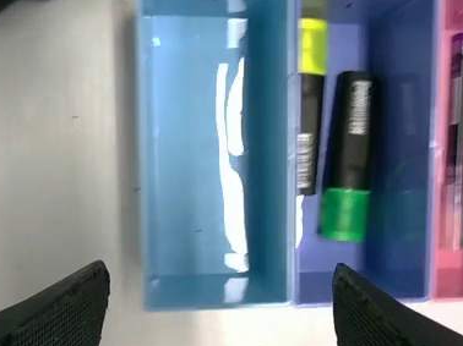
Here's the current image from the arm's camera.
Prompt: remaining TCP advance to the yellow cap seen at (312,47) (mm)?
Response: In the pointing direction, the distance still to close between the jaws and the yellow cap seen at (312,47) is 176 mm.

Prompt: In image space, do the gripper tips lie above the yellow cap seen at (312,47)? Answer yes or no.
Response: No.

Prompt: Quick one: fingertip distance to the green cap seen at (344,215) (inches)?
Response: The green cap seen at (344,215) lies roughly 6.5 in from the fingertips.

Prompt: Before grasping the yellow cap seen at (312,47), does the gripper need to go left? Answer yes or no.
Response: no

